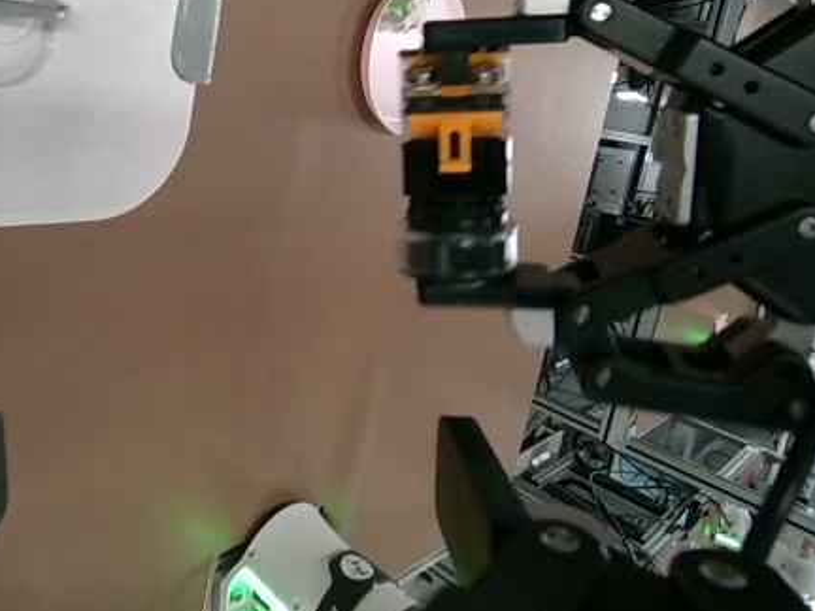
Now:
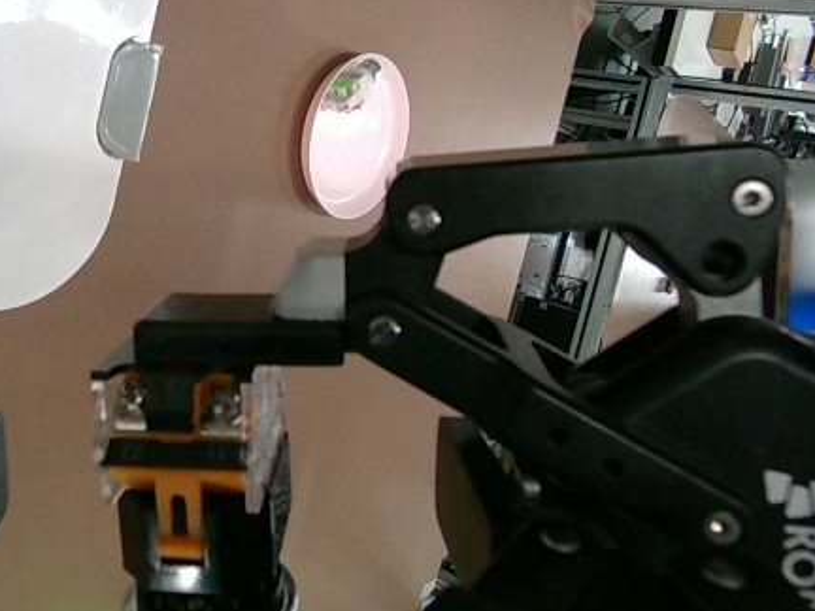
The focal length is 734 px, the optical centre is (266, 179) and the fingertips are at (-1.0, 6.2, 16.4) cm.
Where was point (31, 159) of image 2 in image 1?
[116, 85]
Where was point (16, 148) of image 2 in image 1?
[103, 76]
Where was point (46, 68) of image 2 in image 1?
[123, 5]
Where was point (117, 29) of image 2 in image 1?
out of view
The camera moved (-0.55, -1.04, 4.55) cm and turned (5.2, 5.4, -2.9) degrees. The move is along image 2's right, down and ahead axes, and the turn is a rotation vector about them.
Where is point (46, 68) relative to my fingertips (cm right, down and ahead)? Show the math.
Match in image 1: (123, 5)
Lens distortion: small, but the point shifts too little to triangulate reliably
Estimated depth: about 34.7 cm
Right of the camera = (x - centre x) * depth / focal length = (46 - 266) * 34.7 / 734 = -10.4 cm
Down from the camera = (y - centre y) * depth / focal length = (68 - 179) * 34.7 / 734 = -5.2 cm
Offset = (right, down, depth) - fingertips = (-10.4, -5.2, 34.7) - (-1.0, 6.2, 16.4) = (-9.4, -11.4, 18.3) cm
Between the fingers? no
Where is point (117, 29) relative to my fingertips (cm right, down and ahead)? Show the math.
Match in image 1: out of view, so can't triangulate
Estimated depth: about 37.2 cm
Right of the camera = (x - centre x) * depth / focal length = (117 - 266) * 37.2 / 734 = -7.6 cm
Down from the camera = (y - centre y) * depth / focal length = (29 - 179) * 37.2 / 734 = -7.6 cm
Offset = (right, down, depth) - fingertips = (-7.6, -7.6, 37.2) - (-1.0, 6.2, 16.4) = (-6.6, -13.8, 20.8) cm
Between the fingers? no
